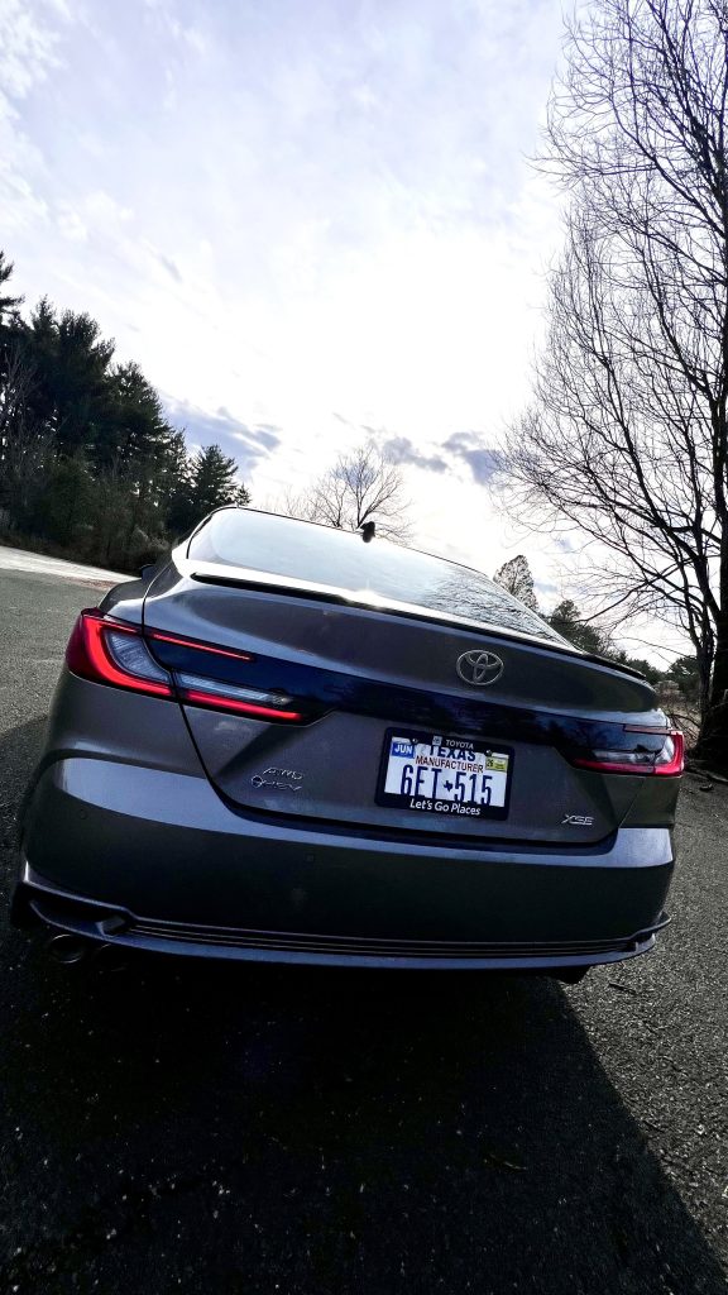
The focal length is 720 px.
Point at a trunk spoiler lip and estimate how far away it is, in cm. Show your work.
Pixel: (378, 605)
Endpoints: (172, 558), (642, 675)
Span in pixels = √((642 - 172)² + (675 - 558)²) = 484 px
Real span ≈ 132.2 cm
Depth = focal length · real span / span in pixels = 720 · 132.2 / 484 = 196.7 cm
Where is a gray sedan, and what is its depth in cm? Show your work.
Pixel: (345, 768)
Endpoints: (49, 732), (671, 810)
Span in pixels = √((671 - 49)² + (810 - 732)²) = 627 px
Real span ≈ 159.2 cm
Depth = focal length · real span / span in pixels = 720 · 159.2 / 627 = 182.8 cm
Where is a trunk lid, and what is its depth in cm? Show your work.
Pixel: (388, 705)
Endpoints: (156, 650), (641, 778)
Span in pixels = √((641 - 156)² + (778 - 650)²) = 502 px
Real span ≈ 128.7 cm
Depth = focal length · real span / span in pixels = 720 · 128.7 / 502 = 184.6 cm
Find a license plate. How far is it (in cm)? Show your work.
Pixel: (445, 774)
Endpoints: (382, 767), (509, 784)
Span in pixels = √((509 - 382)² + (784 - 767)²) = 128 px
Real span ≈ 33.2 cm
Depth = focal length · real span / span in pixels = 720 · 33.2 / 128 = 186.8 cm
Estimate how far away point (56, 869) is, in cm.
174.9
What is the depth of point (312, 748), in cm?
176.6
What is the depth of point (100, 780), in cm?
174.4
